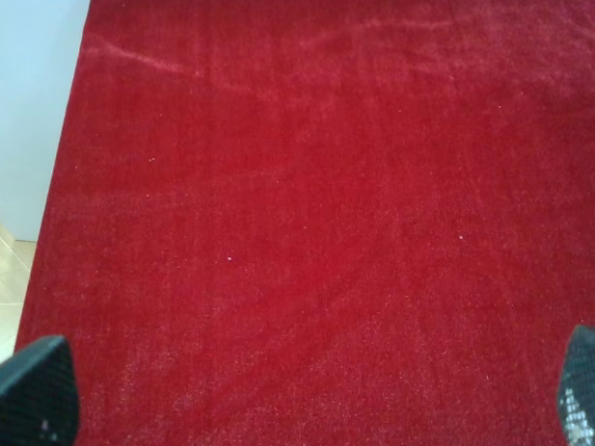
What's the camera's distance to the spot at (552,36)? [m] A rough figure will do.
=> 0.52m
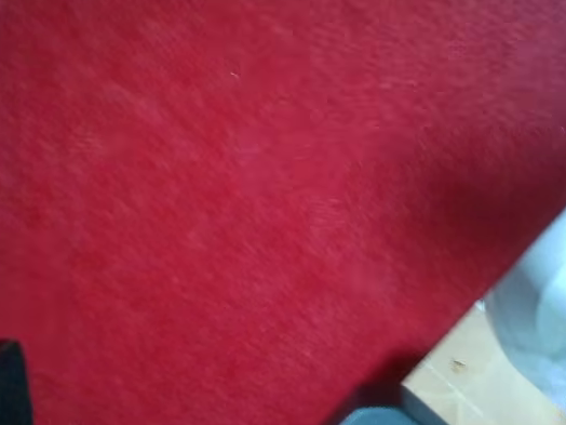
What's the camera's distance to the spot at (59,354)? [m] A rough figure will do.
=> 0.32m
